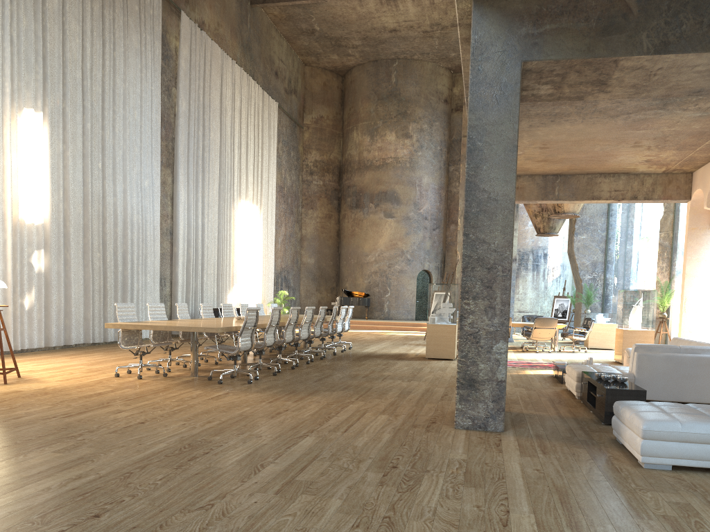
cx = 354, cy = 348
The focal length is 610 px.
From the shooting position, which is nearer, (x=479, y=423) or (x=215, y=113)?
(x=479, y=423)

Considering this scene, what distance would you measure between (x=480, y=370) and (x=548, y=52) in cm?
281

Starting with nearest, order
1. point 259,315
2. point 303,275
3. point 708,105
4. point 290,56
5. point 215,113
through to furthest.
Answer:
point 708,105, point 259,315, point 215,113, point 290,56, point 303,275

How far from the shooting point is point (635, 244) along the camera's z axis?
27.2 m

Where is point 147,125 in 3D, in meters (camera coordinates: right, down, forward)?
(-5.02, -5.39, 14.73)

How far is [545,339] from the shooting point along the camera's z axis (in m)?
15.1

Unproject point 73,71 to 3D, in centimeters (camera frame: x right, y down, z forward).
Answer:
(-560, -552, 1211)

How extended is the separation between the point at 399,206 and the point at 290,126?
5696 millimetres

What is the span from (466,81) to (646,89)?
2.25 meters

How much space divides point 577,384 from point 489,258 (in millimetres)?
2931

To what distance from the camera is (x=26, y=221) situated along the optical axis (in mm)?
11087

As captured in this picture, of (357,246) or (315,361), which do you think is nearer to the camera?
(315,361)

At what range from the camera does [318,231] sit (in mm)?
28090

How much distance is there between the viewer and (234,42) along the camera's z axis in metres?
19.8

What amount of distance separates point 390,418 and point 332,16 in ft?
68.8

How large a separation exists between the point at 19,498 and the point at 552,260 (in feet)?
82.3

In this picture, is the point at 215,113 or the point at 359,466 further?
the point at 215,113

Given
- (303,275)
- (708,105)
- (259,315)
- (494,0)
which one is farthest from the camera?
(303,275)

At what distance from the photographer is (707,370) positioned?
7265mm

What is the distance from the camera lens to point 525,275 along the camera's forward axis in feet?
84.2

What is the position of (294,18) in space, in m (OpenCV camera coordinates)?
(-2.26, -12.28, 22.66)

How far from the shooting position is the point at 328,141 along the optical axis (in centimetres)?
2801

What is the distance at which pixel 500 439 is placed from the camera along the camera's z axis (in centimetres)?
523
